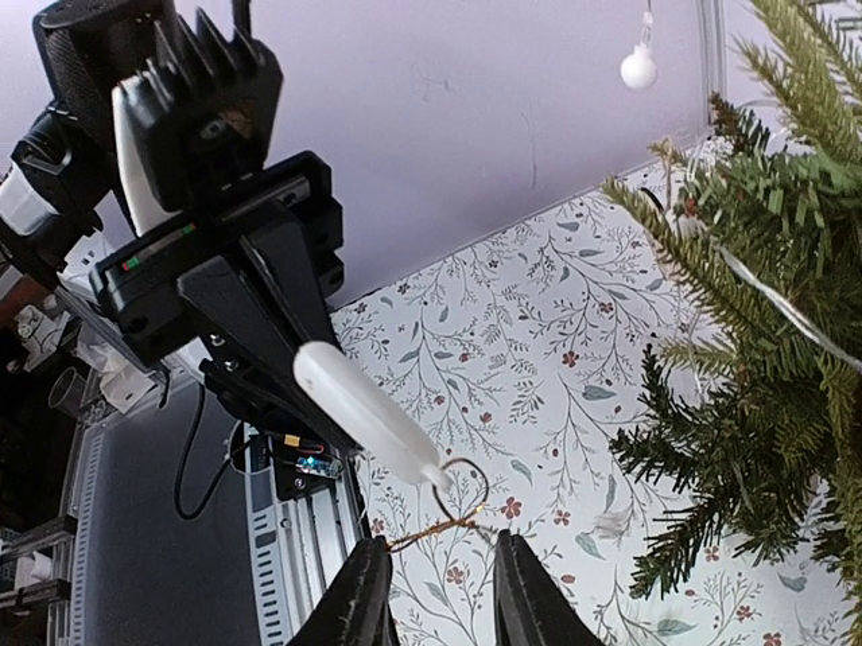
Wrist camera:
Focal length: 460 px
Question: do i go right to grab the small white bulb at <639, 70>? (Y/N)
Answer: Y

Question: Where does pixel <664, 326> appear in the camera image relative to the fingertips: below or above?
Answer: above

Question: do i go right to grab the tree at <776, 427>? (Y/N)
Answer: Y

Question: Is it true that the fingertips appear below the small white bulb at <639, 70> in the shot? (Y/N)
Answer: Y

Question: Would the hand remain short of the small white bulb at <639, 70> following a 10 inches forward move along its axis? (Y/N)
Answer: N

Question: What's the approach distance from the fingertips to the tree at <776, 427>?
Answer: 53 millimetres

